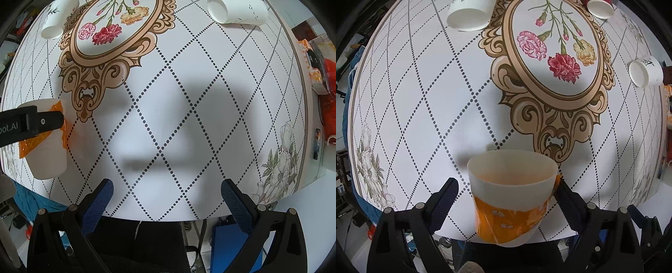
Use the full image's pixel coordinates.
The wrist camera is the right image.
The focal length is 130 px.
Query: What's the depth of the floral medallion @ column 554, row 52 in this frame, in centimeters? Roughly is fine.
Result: 13 centimeters
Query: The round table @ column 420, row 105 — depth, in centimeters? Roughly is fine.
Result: 13 centimeters
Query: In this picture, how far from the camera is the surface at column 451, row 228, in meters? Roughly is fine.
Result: 0.15 meters
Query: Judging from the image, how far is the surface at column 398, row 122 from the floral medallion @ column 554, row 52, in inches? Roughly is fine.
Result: 9 inches
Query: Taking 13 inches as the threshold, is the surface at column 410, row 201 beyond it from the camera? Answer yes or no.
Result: No
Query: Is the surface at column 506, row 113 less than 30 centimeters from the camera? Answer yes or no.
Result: Yes
